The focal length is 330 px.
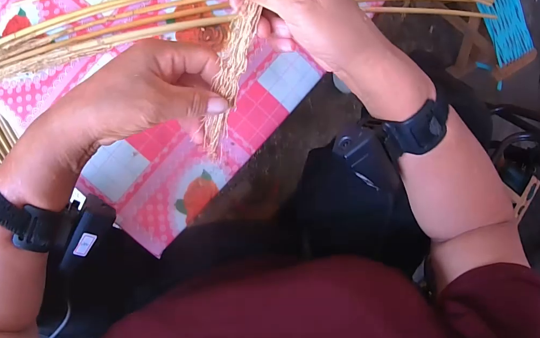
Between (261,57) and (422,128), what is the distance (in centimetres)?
20.8

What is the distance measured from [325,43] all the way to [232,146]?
19.7 centimetres

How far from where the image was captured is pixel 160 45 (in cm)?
20.5

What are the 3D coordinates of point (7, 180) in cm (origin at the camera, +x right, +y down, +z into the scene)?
(-18.0, 1.0, 17.7)

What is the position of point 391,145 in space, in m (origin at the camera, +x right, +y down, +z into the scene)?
(0.099, -0.018, 0.256)

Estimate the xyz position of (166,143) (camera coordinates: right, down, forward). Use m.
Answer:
(-0.112, -0.028, 0.346)

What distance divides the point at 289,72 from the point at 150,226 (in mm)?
241

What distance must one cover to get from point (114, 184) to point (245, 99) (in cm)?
17.4

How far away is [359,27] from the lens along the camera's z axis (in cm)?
19.3

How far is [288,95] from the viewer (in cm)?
38.3

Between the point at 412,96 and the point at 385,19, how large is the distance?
0.68 metres

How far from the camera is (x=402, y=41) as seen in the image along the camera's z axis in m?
0.81

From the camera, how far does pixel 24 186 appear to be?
180 mm

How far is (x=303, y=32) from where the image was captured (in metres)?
0.20

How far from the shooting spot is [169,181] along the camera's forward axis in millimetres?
353

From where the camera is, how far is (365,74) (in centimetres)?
21.1

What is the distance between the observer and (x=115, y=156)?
33.0 centimetres
